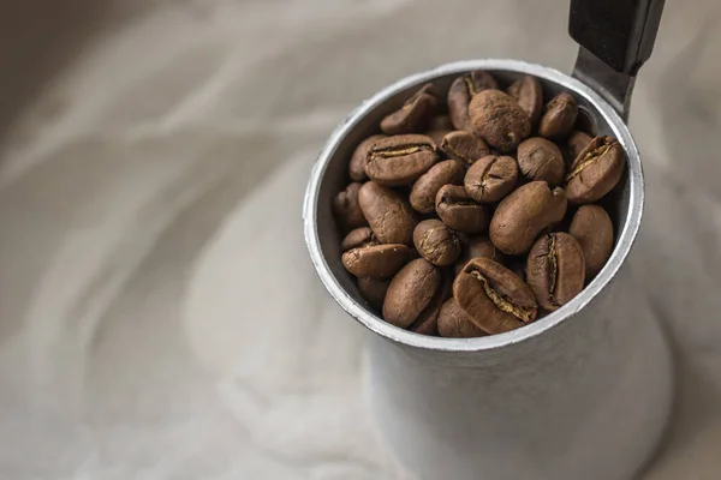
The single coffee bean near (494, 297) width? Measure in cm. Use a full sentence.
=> Edge to edge, the single coffee bean near (494, 297) spans 0.9 cm.
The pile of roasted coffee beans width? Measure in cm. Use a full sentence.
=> Edge to edge, the pile of roasted coffee beans spans 4.4 cm.
